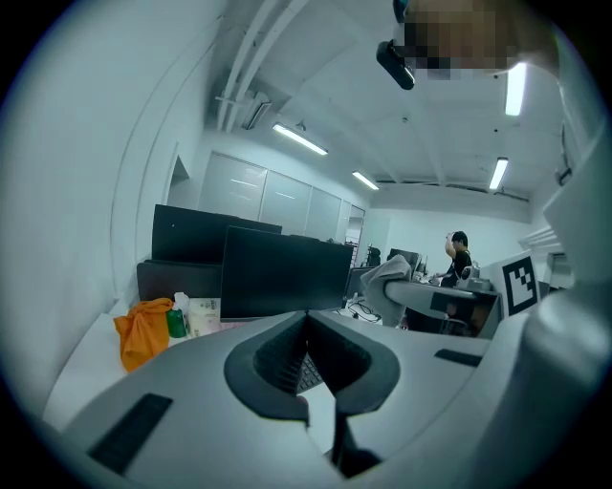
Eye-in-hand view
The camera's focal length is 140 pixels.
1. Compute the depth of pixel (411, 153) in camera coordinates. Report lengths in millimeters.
2754 mm
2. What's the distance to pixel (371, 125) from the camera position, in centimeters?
234.3 cm
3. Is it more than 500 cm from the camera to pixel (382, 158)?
nope
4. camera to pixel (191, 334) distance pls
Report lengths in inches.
15.7 in
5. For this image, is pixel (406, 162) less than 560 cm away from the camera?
yep
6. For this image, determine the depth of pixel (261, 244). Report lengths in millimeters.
459 mm
